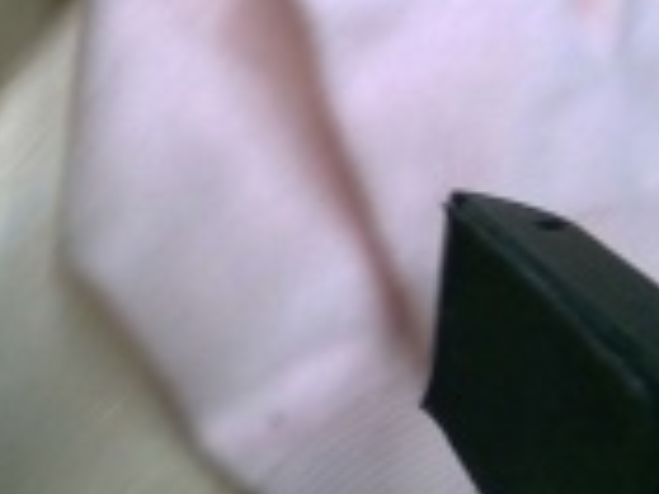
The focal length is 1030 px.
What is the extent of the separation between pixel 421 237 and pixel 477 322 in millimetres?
61

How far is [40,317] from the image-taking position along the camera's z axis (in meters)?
0.13

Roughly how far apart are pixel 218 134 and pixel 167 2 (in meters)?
0.02

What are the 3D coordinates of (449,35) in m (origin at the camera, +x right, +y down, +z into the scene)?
(0.018, -0.033, 0.169)

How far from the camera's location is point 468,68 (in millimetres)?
169

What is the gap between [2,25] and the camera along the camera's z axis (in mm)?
142

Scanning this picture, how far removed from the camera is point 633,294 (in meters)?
0.09

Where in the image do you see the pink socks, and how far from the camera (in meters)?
(458,134), 0.165 meters

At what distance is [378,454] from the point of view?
148mm

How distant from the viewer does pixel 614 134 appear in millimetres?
175

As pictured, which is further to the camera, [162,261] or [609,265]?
[162,261]

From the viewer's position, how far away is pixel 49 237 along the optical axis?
0.14 m

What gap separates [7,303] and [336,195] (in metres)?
0.05

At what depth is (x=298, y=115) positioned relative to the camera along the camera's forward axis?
0.513ft

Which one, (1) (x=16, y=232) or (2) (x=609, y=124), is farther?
(2) (x=609, y=124)

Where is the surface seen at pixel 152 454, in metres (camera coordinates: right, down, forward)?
(-0.024, 0.028, 0.136)

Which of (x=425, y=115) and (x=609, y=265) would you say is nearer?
(x=609, y=265)
